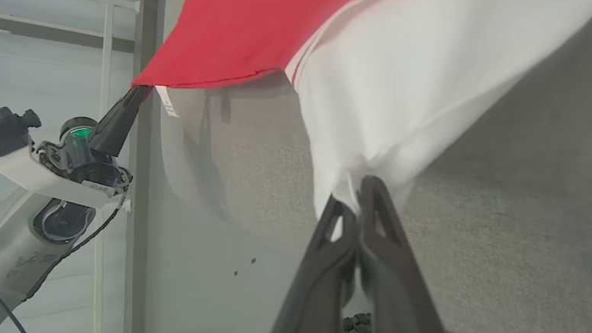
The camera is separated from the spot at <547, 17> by 0.102 m.
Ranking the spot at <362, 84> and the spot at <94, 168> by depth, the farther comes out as the spot at <94, 168>.
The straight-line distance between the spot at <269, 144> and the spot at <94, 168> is 0.201 m.
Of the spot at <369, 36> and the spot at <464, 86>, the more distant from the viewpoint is the spot at <369, 36>.
